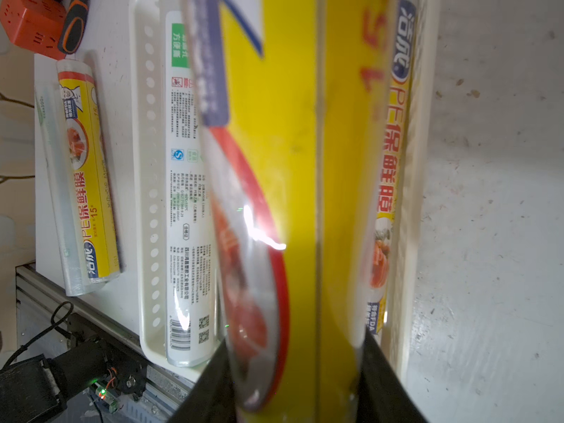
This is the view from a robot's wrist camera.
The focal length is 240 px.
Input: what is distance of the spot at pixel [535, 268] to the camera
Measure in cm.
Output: Roughly 17.8 centimeters from the viewpoint.
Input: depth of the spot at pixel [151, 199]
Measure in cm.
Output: Roughly 25.5 centimeters.
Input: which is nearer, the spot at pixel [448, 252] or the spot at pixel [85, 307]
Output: The spot at pixel [448, 252], it seems.
